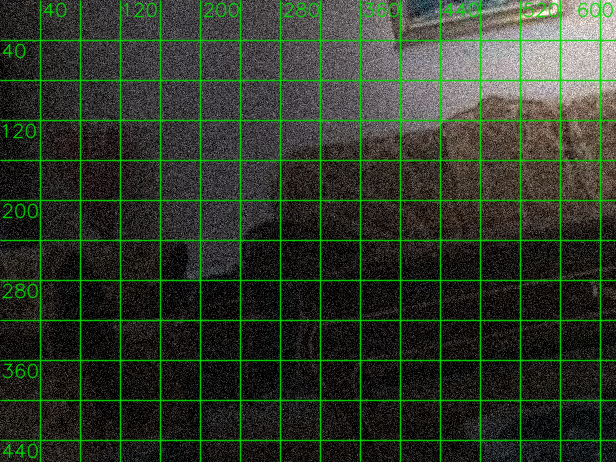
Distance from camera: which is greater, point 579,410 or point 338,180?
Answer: Point 338,180.
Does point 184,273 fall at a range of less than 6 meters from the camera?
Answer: Yes.
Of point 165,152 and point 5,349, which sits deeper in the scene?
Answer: Point 165,152.
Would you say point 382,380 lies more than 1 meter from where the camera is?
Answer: Yes.
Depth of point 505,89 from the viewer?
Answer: 3.82 meters.
